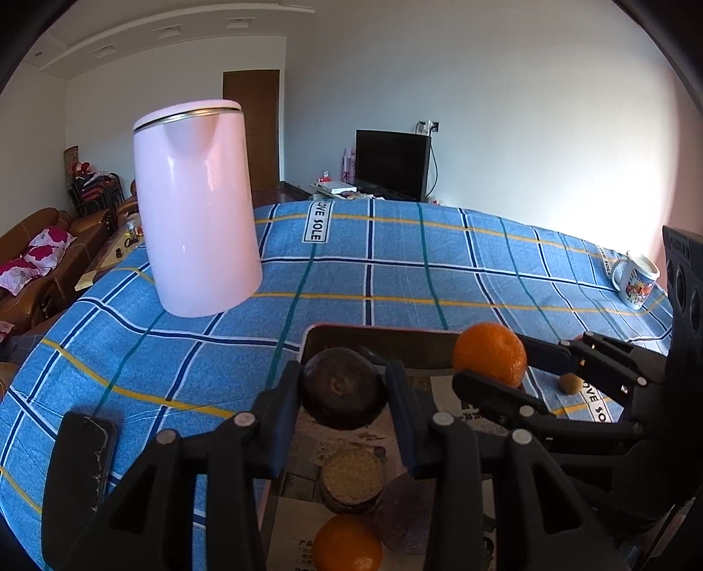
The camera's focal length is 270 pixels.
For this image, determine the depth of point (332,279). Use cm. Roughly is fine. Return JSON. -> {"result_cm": 32}
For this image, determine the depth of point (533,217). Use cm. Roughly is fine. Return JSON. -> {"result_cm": 108}
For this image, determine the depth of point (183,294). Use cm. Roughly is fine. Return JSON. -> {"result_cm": 25}
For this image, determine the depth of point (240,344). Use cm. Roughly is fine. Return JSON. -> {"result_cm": 23}
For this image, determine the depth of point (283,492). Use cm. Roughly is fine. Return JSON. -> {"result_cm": 13}
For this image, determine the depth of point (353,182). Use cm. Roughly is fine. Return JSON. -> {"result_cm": 220}
